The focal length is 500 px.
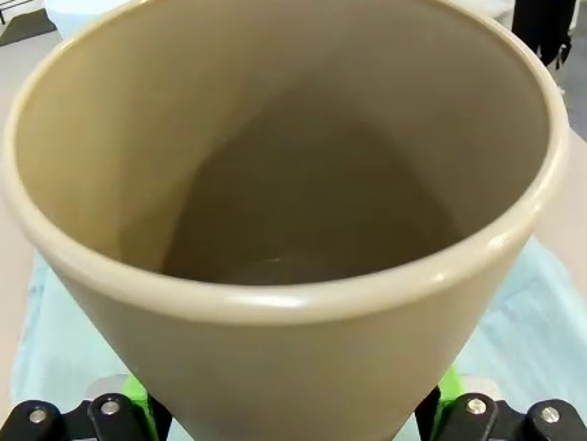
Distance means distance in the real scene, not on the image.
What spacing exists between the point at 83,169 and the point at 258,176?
0.051 metres

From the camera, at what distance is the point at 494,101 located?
0.084 meters

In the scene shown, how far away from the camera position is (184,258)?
133 mm

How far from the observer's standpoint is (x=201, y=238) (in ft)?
0.438

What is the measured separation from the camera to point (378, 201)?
127mm

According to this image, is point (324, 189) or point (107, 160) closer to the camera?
point (107, 160)

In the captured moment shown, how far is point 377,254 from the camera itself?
137mm

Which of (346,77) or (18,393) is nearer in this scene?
(346,77)

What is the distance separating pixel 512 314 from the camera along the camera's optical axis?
0.256 metres

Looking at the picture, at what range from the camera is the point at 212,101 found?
0.112m

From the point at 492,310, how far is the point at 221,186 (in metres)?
0.195

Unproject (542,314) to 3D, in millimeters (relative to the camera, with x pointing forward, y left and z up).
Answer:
(251, -140, -54)

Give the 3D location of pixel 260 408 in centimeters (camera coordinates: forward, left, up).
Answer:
(6.8, 0.5, -2.7)

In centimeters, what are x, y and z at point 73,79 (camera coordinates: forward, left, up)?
(8.3, 4.1, 2.6)

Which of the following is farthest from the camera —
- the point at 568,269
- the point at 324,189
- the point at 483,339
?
the point at 568,269

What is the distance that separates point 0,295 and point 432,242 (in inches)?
12.24

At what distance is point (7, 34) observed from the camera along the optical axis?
3015mm

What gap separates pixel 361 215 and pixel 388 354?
0.077 m

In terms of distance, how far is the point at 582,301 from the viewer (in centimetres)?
26.5

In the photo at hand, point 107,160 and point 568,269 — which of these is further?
point 568,269

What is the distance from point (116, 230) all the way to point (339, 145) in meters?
0.058

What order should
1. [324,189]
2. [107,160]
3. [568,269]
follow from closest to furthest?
1. [107,160]
2. [324,189]
3. [568,269]

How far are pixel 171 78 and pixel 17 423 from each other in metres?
0.082
